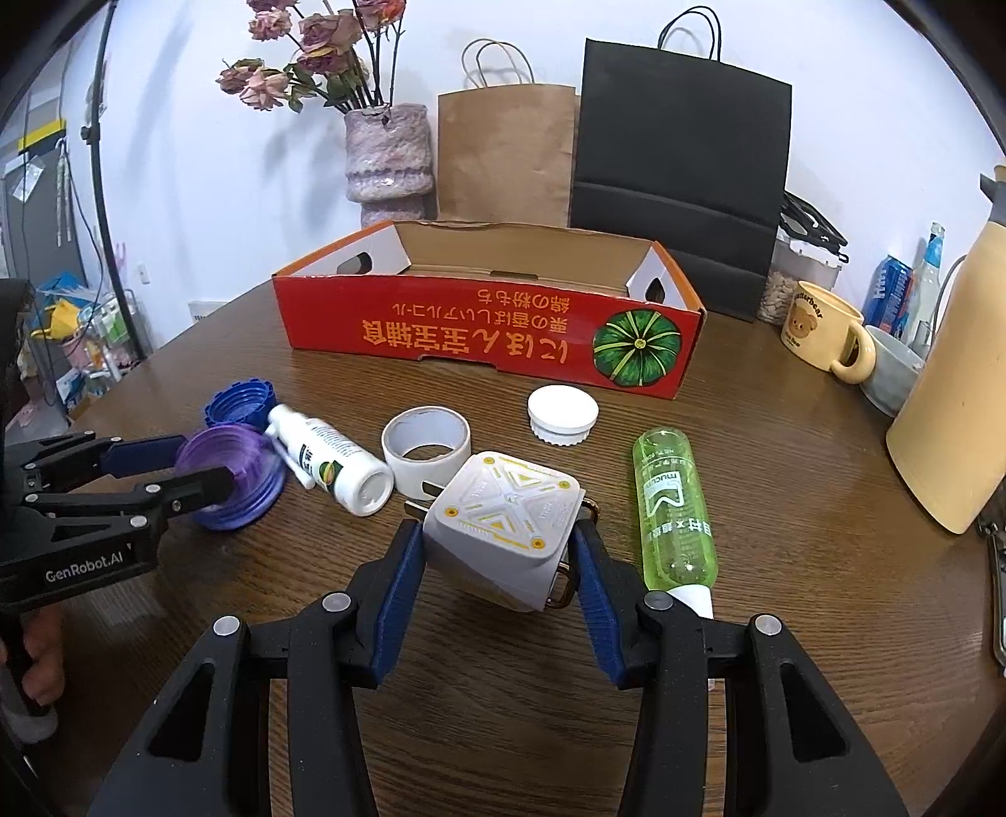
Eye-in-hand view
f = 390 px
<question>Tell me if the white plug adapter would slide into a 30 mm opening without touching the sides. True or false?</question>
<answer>false</answer>
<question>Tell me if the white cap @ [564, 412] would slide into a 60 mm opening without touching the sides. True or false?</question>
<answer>true</answer>
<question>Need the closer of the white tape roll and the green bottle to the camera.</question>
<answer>the green bottle</answer>
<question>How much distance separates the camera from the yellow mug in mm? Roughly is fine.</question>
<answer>295 mm</answer>
